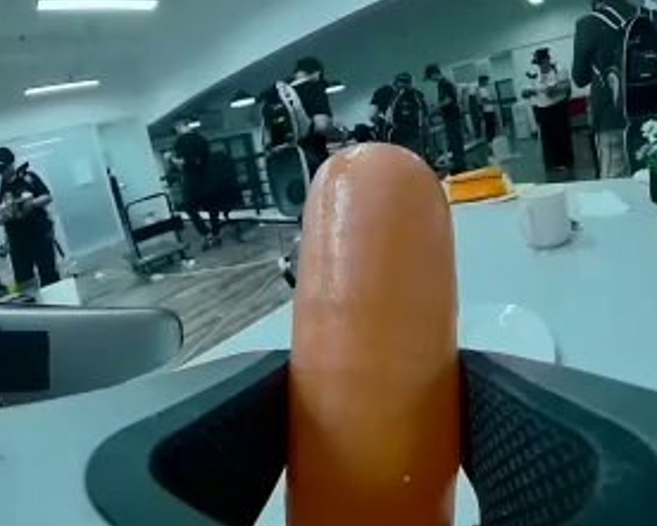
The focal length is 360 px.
| depth order the orange sausage at <374, 460> vs pixel <636, 201> - farther | Pixel <636, 201>. |
| pixel <603, 151> distance from lens | 51.4 inches. |
| nearer the camera, pixel <503, 308> or pixel <541, 343> | Pixel <541, 343>. |
